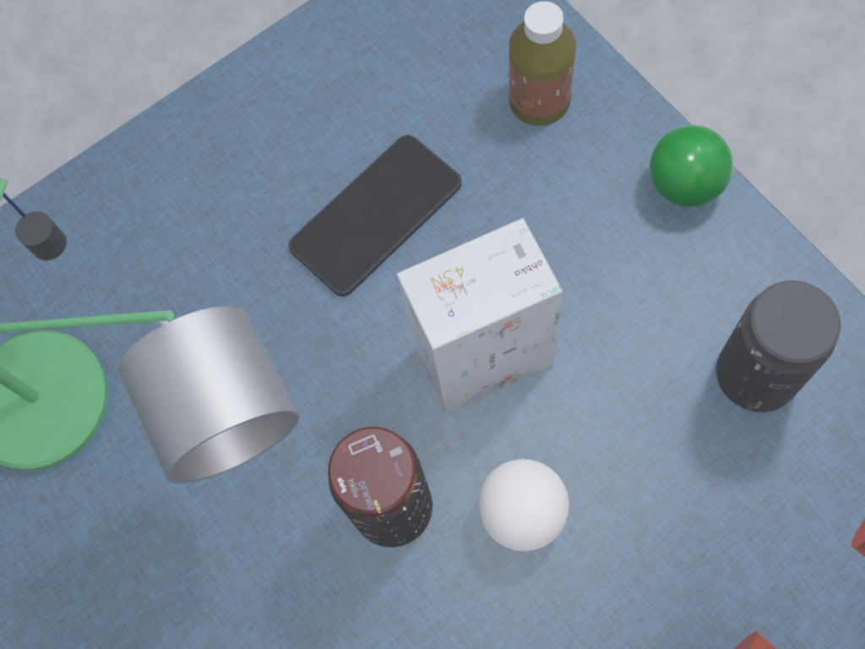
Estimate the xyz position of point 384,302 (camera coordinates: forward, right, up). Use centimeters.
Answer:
(88.9, -4.0, 1.9)

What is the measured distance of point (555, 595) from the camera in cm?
79.9

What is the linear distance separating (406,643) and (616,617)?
0.156 m

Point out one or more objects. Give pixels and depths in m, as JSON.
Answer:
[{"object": "phone", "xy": [374, 215], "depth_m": 0.908}, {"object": "ball", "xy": [691, 166], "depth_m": 0.843}]

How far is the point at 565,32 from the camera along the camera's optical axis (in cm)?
85.3

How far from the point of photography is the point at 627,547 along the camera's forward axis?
0.808m

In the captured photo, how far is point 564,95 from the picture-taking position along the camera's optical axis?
35.63 inches

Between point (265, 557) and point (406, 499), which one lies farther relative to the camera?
point (265, 557)

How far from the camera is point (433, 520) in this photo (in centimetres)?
82.4

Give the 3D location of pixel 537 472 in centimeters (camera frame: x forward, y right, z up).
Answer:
(77.2, 7.6, -10.7)

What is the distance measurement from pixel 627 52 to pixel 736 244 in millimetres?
1005

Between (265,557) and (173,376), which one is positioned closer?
(173,376)

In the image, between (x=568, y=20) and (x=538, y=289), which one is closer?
(x=538, y=289)

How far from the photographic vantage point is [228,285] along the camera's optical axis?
0.903 metres

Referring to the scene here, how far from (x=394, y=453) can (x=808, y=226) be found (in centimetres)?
117.8

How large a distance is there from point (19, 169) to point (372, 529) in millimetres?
1321

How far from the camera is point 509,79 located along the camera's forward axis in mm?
904

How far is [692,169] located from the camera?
84.4 cm
